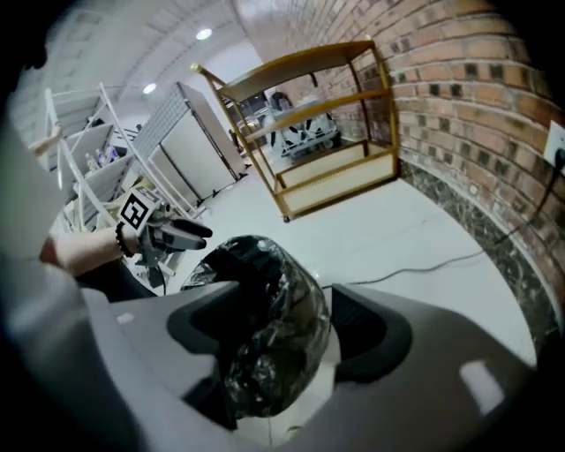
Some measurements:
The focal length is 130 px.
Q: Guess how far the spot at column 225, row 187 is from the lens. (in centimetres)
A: 212 cm or so.
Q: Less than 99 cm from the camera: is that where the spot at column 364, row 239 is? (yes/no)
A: Yes
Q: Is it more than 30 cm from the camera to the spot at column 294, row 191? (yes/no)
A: Yes
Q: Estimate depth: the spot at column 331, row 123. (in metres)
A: Looks like 1.12 m.
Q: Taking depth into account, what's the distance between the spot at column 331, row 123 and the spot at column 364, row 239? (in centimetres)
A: Just about 125 cm.
